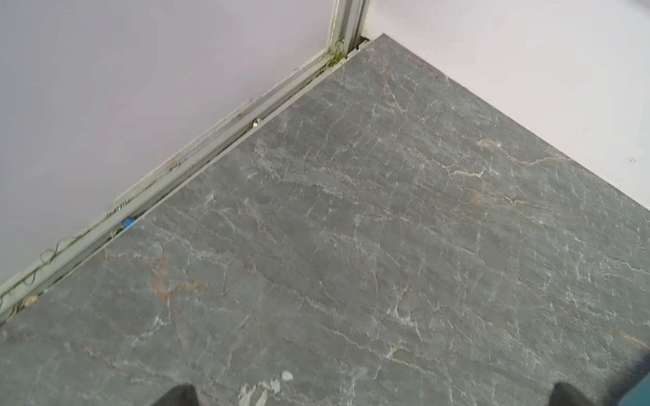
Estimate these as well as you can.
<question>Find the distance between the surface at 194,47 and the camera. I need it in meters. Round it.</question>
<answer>about 0.30 m</answer>
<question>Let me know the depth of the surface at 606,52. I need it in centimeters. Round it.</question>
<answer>about 35 cm</answer>
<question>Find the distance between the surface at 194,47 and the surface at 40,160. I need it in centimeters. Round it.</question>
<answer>about 13 cm</answer>
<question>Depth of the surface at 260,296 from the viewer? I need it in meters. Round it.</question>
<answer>about 0.28 m</answer>
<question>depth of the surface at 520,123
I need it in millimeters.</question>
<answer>about 449 mm</answer>
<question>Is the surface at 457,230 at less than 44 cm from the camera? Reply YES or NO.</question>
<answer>YES</answer>
